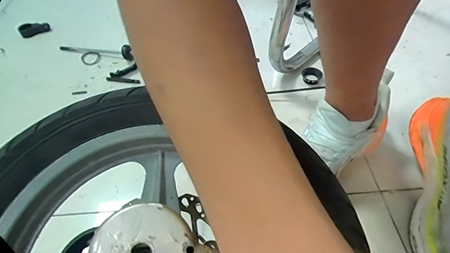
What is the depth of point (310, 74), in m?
0.62
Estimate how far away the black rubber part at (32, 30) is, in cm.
72.1
